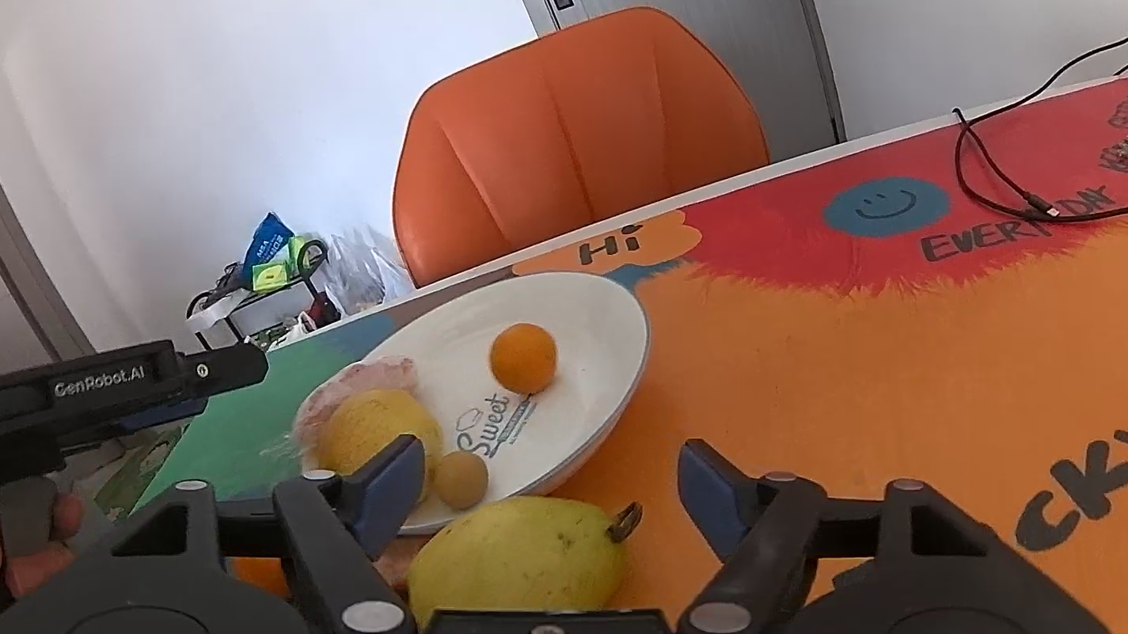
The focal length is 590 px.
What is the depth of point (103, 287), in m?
2.192
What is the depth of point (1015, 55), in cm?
72.2
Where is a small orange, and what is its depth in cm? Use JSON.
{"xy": [524, 358], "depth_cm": 30.8}
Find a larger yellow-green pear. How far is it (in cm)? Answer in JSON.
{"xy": [516, 552], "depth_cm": 17.5}
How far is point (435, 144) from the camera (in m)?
0.741
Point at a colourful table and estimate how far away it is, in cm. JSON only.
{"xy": [888, 386], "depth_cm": 23.7}
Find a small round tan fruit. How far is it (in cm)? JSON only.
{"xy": [461, 479], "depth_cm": 26.2}
